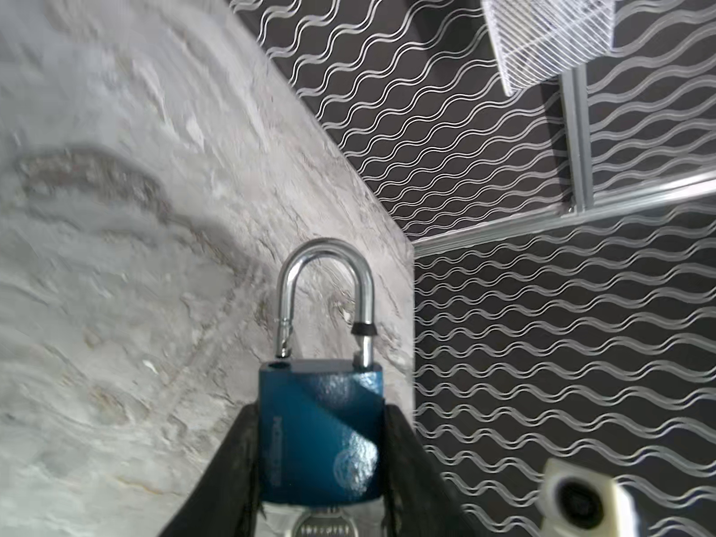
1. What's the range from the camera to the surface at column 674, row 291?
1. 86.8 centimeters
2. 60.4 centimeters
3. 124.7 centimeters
2
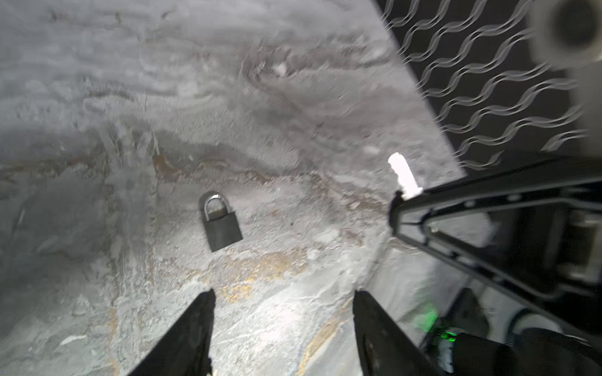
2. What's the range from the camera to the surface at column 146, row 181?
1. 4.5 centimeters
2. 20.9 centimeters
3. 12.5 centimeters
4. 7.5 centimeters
2
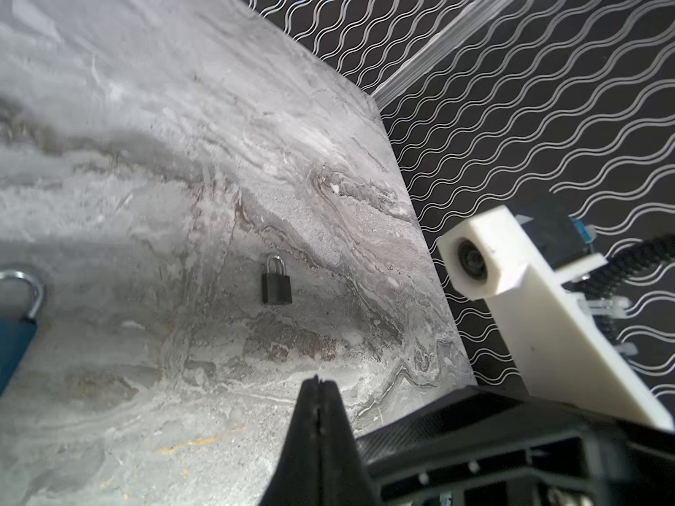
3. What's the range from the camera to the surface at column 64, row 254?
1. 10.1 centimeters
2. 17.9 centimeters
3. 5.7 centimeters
2
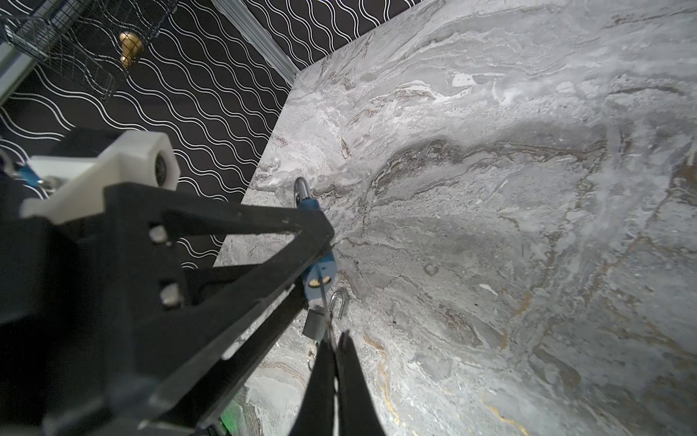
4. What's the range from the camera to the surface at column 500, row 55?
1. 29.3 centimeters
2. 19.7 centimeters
1
